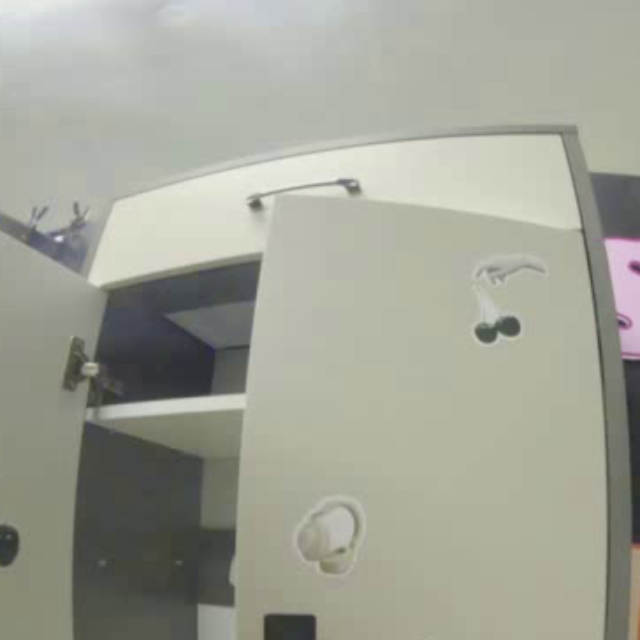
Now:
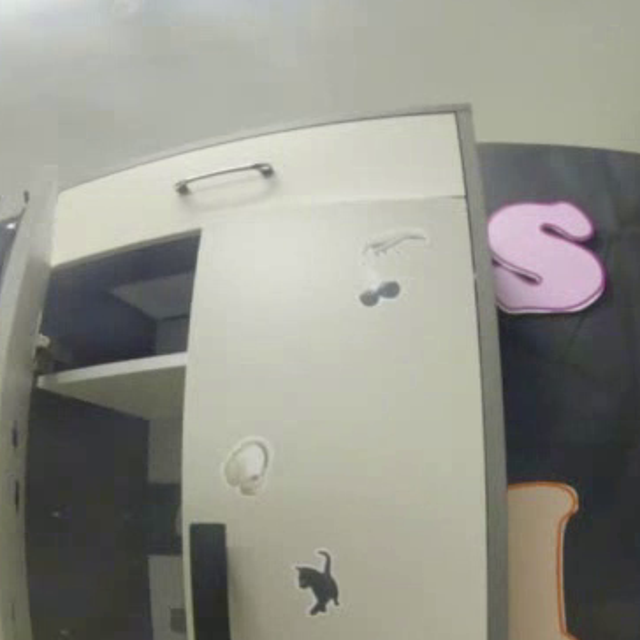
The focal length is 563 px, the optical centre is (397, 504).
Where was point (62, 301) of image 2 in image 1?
[115, 324]
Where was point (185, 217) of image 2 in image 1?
[257, 235]
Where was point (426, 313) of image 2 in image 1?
[542, 349]
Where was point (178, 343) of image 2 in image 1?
[237, 379]
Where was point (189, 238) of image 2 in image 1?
[256, 260]
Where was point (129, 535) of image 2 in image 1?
[178, 583]
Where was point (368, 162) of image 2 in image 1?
[469, 183]
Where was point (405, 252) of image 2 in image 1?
[519, 282]
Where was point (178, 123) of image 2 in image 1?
[235, 143]
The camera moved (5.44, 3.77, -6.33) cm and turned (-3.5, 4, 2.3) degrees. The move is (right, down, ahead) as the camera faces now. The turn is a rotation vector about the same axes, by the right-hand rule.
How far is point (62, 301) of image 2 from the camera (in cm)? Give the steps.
In image 1: (115, 324)
Lens distortion: too large to triangulate
Depth: about 57.7 cm
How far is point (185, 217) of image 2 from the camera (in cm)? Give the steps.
In image 1: (257, 235)
Lens distortion: too large to triangulate
Depth: about 53.0 cm
